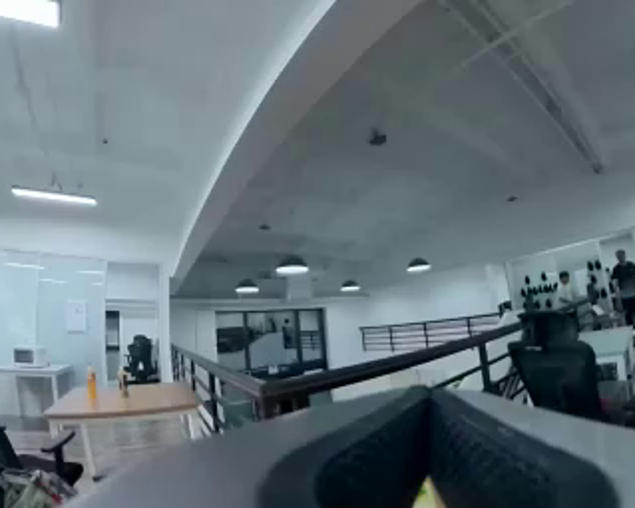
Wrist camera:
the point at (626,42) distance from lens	144.8cm
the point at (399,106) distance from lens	316.5cm
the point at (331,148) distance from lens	407.4cm
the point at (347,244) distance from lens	726.8cm
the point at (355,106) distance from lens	323.3cm
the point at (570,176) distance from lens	419.6cm
